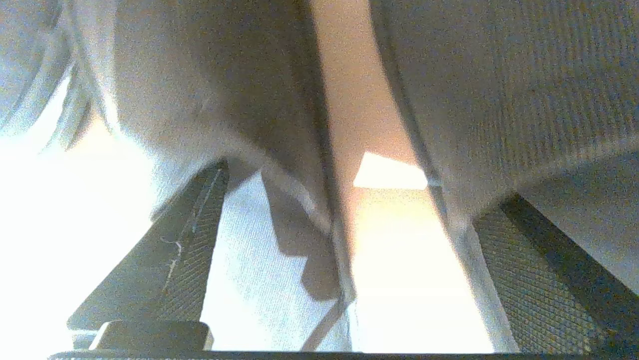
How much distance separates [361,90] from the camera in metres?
0.134

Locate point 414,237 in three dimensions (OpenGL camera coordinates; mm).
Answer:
(41, -25, -144)

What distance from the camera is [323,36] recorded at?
0.133m

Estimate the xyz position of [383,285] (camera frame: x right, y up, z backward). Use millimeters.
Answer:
(29, -49, -150)

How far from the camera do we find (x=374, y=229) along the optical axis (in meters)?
0.144

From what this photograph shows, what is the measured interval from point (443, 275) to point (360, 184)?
5.6 centimetres

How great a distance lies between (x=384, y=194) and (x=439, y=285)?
49 millimetres

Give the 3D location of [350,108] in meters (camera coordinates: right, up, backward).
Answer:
(0.012, 0.031, -0.136)

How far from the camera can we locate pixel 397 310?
0.497 feet

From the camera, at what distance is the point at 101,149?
0.174m

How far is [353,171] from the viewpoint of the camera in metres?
0.140

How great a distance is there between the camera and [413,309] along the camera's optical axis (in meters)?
0.150

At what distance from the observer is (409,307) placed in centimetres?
15.0

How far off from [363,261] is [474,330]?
2.35 inches

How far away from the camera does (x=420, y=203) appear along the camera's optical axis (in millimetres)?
138

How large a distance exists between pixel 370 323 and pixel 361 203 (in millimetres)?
60

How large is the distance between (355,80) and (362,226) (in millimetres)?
63

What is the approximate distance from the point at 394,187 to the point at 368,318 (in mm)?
65
